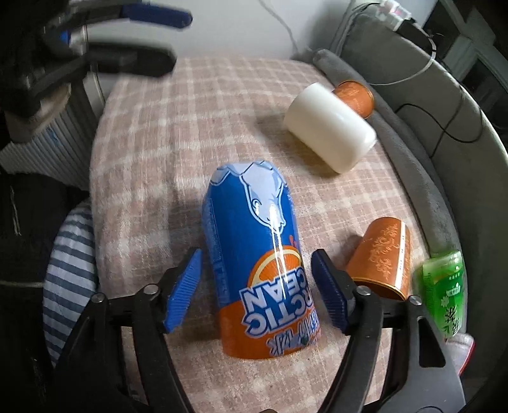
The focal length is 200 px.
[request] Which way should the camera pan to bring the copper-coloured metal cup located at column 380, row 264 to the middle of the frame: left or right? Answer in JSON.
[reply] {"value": "right"}
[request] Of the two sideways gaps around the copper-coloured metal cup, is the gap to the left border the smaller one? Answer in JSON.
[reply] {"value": "no"}
